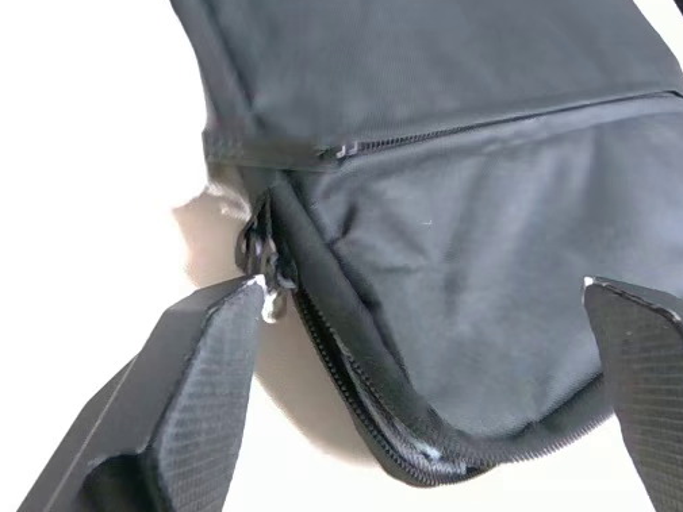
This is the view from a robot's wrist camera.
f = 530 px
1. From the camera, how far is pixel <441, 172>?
19.8 cm.
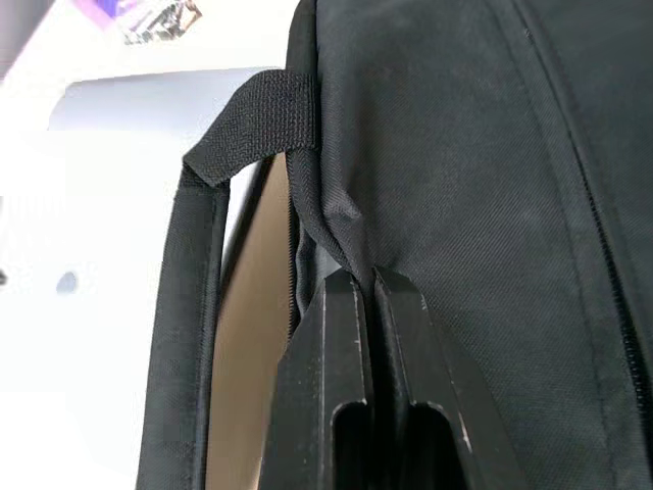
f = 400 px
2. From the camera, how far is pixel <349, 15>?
15.0 cm.
